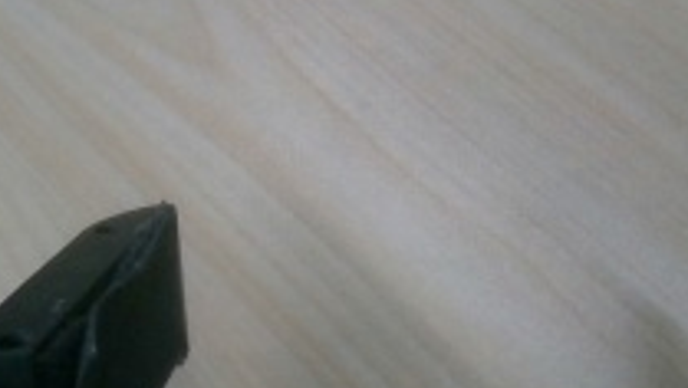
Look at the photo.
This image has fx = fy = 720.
Estimate the camera's range to the spot at (488, 287). No need to be exact.
approx. 119mm

Which sits closer to the camera, the spot at (597, 327) or the spot at (502, 50), in this frame?
the spot at (597, 327)

How far does the camera sit from the spot at (518, 4)? No need to be exact.
approx. 142mm

i need the depth for the spot at (317, 113)
No need to be exact.
approx. 138mm

what's the real distance the spot at (413, 162) to the spot at (508, 60)
No need to be exact.
approx. 28mm

